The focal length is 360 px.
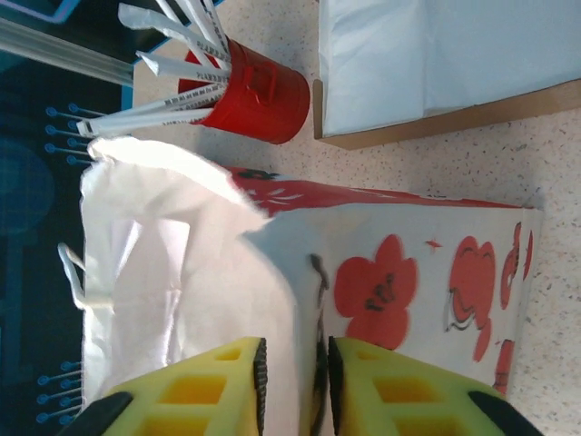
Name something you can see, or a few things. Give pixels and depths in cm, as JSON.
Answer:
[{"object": "red cup", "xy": [254, 95], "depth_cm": 35.2}]

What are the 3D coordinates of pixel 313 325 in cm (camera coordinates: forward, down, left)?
(8.3, 2.4, -0.5)

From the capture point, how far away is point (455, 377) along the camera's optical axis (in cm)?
6.7

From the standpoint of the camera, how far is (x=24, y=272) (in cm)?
67.8

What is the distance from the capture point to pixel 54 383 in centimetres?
71.2

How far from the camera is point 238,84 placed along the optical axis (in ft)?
1.100

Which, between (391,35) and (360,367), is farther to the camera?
(391,35)

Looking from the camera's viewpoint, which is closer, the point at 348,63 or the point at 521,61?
the point at 521,61

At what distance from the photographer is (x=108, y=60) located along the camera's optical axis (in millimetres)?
766

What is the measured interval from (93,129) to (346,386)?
35.1 centimetres

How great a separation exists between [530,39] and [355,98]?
0.431 feet

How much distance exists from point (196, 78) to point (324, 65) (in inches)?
5.00

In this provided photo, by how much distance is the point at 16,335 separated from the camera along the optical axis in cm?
66.9

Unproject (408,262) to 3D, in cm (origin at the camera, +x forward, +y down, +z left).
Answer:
(12.0, 1.4, -4.0)

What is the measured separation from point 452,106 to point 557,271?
0.138 meters

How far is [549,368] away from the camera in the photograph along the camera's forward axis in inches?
9.85

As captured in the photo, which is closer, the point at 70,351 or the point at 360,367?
the point at 360,367

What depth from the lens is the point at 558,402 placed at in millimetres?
246
